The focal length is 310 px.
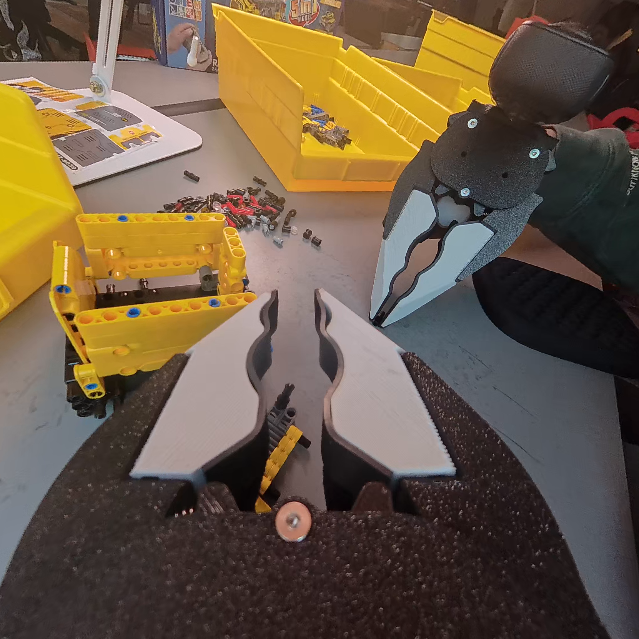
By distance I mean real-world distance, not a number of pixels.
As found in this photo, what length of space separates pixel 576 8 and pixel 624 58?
0.87m

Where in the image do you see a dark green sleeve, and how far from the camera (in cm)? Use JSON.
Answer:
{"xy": [611, 203], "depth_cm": 28.5}

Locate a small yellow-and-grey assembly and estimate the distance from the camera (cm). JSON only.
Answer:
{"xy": [281, 443], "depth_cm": 17.1}

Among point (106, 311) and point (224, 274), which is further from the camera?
point (224, 274)

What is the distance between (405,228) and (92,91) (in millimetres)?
424

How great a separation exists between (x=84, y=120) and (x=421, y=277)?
0.37m

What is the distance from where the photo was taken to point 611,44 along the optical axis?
3.58 meters

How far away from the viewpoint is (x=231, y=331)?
103 mm

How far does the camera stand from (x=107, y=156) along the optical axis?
294 mm

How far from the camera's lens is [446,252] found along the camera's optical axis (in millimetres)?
233

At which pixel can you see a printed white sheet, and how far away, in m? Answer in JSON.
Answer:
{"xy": [100, 136], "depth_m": 0.303}

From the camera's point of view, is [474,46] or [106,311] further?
[474,46]

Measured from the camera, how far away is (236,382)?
0.08 metres

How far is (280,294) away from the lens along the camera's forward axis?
254 mm

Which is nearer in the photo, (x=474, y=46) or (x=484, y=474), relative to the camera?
(x=484, y=474)

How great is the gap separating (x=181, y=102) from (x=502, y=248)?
0.46 meters

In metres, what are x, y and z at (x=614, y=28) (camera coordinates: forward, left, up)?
(3.827, -3.381, 3.341)

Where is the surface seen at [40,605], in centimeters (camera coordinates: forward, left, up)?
(4.3, 4.1, -4.2)

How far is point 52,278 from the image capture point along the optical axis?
12.1 cm

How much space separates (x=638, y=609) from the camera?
179 mm
